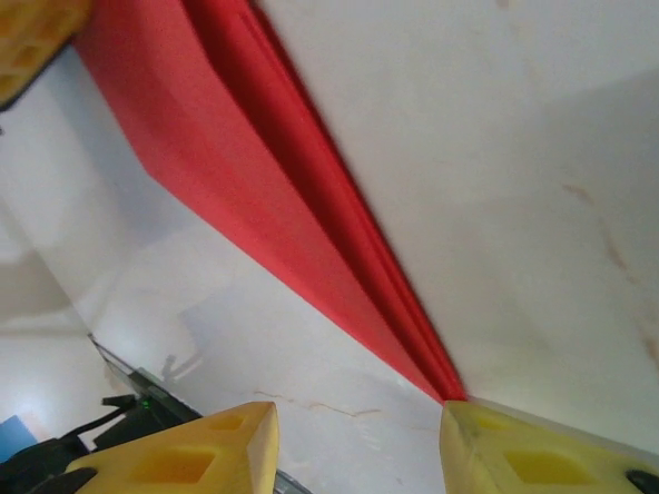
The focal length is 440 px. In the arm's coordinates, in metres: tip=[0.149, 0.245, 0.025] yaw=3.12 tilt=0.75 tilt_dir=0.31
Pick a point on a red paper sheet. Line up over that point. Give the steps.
Red paper sheet: pixel (208, 102)
Spot straight below the gripper: (404, 377)
Gap right in the image ~ -0.061 m
Gap up in the image ~ 0.051 m
Image right, in the arm's axes = (cos(yaw), sin(yaw)) = (cos(3.12), sin(3.12)) = (-1.000, 0.022)
Image up, in the arm's axes = (-sin(yaw), cos(yaw)) = (-0.022, -1.000)
Move = gap right * image right + gap up * image up = -0.061 * (-1.000, 0.022) + 0.051 * (-0.022, -1.000) = (0.060, -0.052) m
New position = tip + move = (0.149, 0.245) + (0.060, -0.052) = (0.209, 0.193) m
Length of the move = sqrt(0.060**2 + (-0.052)**2) = 0.079 m
Already lined up (within 0.02 m)? 0.079 >= 0.02, so no
